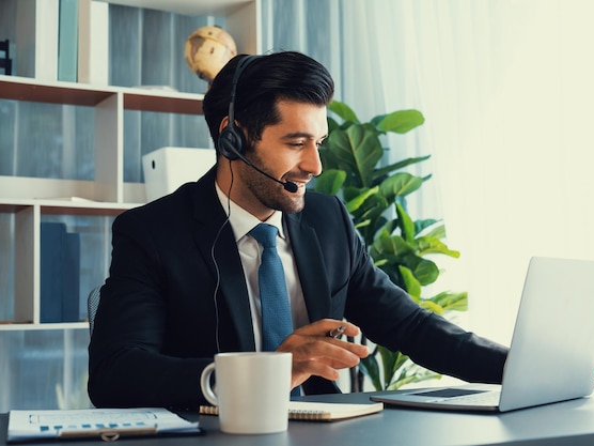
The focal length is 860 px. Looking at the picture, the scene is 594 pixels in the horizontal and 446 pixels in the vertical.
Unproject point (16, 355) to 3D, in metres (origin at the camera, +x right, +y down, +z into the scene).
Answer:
(-0.98, 0.46, 3.01)

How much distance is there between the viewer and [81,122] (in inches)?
124

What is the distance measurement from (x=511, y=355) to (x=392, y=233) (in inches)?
87.5

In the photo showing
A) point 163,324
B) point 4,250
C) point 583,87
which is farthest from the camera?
point 4,250

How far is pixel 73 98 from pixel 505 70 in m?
1.42

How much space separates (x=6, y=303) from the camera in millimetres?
2963

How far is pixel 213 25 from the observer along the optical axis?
3.41 metres

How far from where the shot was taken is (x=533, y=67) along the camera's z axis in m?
2.66

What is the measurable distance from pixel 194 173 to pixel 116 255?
4.28 ft

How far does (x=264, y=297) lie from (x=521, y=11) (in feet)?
5.23

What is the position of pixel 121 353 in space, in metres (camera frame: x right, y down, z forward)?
(-0.27, 0.20, 1.33)

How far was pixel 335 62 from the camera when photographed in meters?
3.69

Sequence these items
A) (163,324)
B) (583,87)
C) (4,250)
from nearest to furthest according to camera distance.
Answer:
1. (163,324)
2. (583,87)
3. (4,250)

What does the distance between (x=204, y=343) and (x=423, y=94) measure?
6.29 ft

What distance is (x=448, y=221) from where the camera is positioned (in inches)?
120

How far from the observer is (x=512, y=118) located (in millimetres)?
2729

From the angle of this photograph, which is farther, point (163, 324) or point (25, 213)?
point (25, 213)

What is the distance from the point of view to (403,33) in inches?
133

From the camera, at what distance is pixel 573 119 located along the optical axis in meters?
2.50

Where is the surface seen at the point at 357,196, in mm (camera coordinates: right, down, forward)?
(215, -95, 3056)

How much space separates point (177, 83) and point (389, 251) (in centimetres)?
108

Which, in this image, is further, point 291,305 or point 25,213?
point 25,213

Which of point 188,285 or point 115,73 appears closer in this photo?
point 188,285
